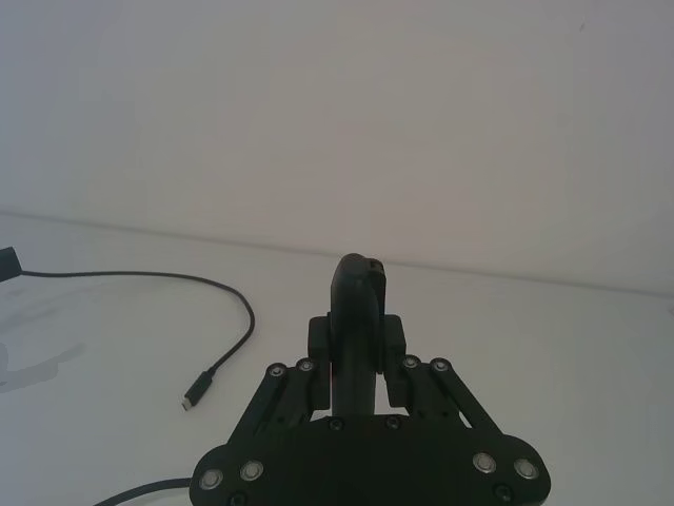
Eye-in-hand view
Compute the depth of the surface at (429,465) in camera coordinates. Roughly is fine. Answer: 0.10 m.
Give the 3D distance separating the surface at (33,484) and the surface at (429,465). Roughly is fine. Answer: 0.28 m.
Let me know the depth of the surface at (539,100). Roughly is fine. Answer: 0.43 m.
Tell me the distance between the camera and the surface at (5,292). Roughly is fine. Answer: 0.45 m.
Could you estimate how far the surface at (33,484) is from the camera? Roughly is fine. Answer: 0.25 m.
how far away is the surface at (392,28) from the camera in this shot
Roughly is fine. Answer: 0.43 m.
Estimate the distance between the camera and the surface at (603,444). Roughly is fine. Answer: 0.27 m.
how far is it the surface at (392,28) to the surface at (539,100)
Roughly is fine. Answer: 0.17 m.
